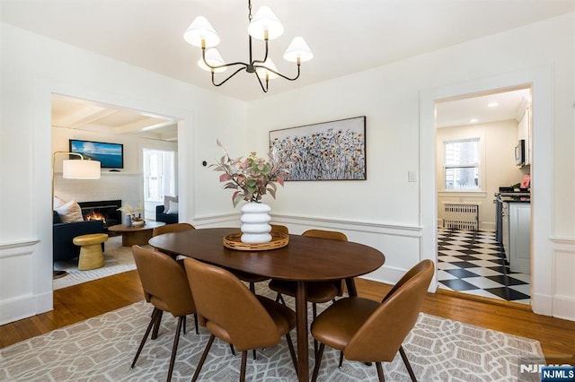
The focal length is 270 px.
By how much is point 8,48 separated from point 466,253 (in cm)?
602

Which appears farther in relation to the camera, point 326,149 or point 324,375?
point 326,149

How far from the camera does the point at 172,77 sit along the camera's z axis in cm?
342

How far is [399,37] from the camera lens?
2.50m

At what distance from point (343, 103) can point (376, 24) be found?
3.89 feet

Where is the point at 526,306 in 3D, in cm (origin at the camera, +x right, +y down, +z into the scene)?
(217, 105, 248)

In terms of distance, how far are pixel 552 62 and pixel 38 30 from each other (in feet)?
14.5

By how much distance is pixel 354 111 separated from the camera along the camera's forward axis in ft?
11.0

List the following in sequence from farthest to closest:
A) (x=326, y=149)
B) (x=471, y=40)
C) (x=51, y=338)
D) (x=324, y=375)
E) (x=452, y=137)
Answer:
(x=452, y=137) → (x=326, y=149) → (x=471, y=40) → (x=51, y=338) → (x=324, y=375)

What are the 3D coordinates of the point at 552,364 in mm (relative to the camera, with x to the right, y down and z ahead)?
(1652, 1082, 1700)

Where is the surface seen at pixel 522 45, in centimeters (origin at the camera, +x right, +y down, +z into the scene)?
(206, -128, 239)

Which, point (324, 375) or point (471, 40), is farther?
point (471, 40)

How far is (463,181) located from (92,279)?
291 inches

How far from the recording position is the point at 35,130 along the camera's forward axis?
243 cm

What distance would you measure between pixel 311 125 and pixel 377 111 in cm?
90

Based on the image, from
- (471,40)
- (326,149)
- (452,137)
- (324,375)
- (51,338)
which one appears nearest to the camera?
(324,375)

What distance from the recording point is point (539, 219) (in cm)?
236

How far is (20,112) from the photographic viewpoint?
2350 mm

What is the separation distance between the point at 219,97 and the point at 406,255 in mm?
3298

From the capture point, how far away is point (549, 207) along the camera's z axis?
232 cm

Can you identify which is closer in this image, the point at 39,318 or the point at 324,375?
the point at 324,375

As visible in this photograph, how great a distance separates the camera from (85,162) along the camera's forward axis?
3.92m

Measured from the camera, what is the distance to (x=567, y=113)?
2.25 meters
